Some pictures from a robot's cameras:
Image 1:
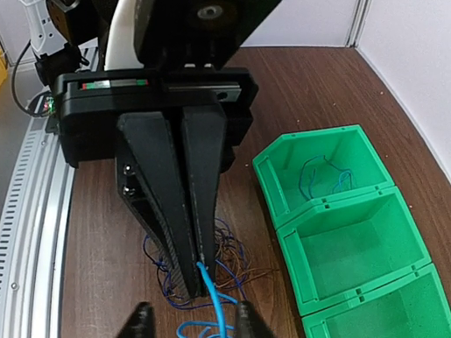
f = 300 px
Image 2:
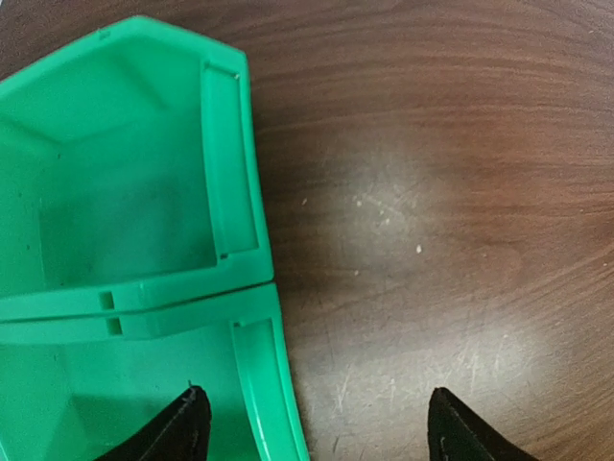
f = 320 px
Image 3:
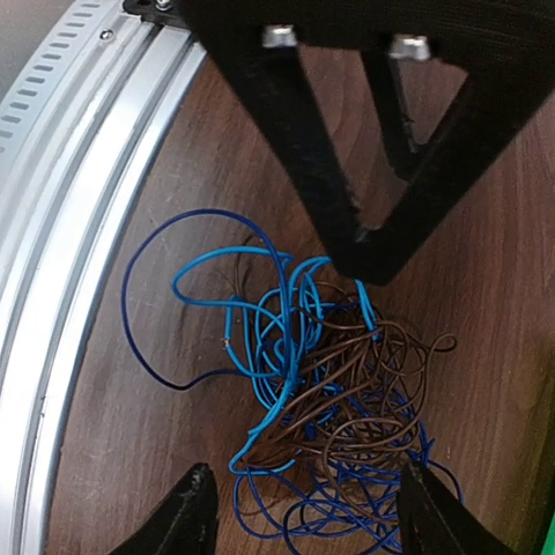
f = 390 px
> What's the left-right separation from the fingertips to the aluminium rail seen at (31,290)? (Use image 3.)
Left 15.2 cm
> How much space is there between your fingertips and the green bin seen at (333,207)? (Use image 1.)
Approximately 30.1 cm
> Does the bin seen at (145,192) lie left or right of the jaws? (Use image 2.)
Left
